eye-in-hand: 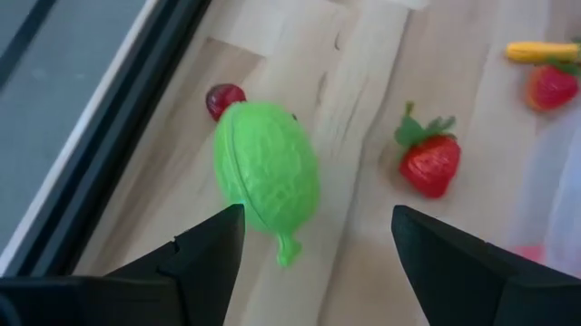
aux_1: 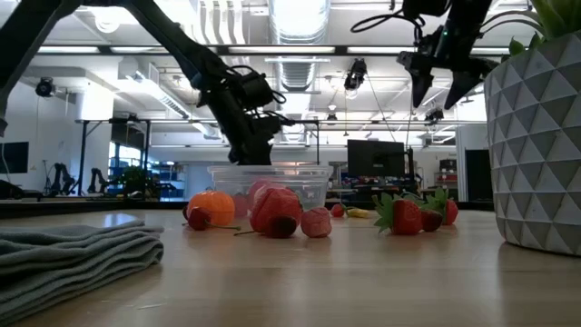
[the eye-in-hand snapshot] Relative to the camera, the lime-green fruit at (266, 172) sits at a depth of 13.7 centimetres.
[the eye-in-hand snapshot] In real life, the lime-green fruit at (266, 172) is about 7.0 centimetres long.
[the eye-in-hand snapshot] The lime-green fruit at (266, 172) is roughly 4.8 centimetres across.
